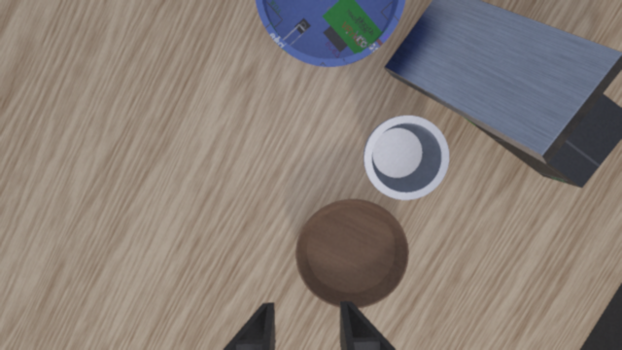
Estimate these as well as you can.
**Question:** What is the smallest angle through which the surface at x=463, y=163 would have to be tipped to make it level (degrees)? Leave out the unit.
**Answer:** 0

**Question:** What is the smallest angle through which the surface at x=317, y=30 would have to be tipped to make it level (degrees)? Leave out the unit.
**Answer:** 0

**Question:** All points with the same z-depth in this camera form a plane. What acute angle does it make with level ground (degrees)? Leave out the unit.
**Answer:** 8

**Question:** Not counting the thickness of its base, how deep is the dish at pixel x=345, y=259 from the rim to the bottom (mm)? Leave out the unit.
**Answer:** 10

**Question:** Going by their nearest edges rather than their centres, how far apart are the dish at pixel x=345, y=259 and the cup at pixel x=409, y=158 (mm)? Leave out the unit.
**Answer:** 12

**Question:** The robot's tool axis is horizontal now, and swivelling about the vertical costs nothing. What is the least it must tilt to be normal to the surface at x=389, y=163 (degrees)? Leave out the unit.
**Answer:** 90

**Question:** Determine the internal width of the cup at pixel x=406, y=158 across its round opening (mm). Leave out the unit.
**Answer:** 39

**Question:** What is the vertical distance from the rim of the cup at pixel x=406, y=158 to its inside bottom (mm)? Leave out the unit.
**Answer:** 32

